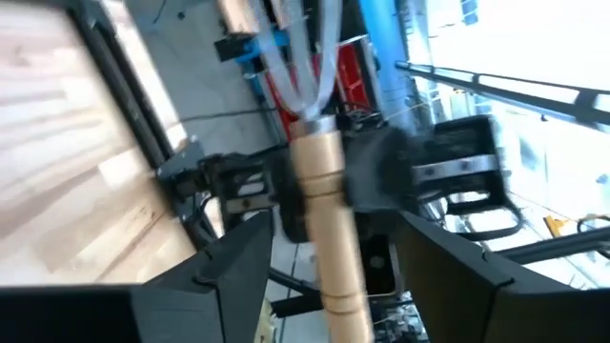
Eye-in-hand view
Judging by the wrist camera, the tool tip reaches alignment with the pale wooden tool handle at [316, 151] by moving up.
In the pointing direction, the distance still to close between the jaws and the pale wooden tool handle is 0.02m.
